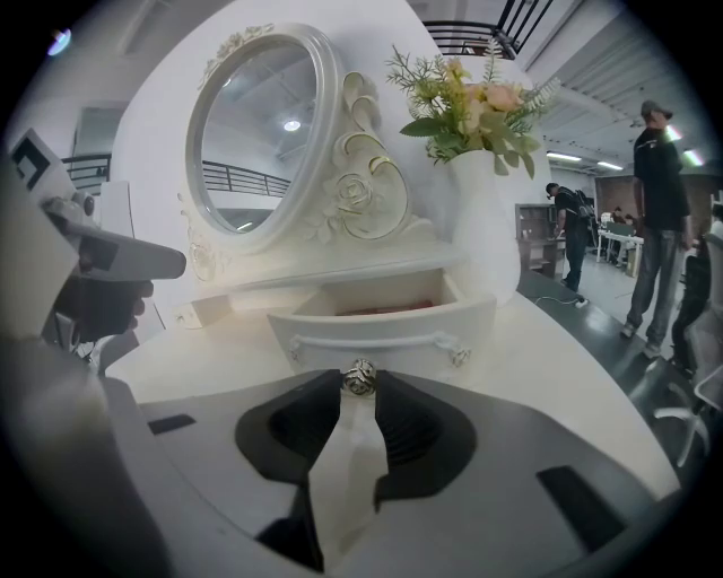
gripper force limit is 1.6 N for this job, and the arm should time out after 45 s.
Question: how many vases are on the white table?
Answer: there is one vase on the table.

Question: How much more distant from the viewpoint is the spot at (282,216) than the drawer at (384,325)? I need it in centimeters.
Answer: Approximately 18.4 centimetres

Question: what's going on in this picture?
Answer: a gripper is at the knob of a partly open drawer on a white vanity with flowers on it, with people standing in a big open room behind.

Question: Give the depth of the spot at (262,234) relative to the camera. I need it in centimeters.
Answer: Approximately 31.5 centimetres

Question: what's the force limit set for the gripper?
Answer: the gripper force limit is 1.6 N.

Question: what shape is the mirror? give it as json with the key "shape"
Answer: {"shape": "oval"}

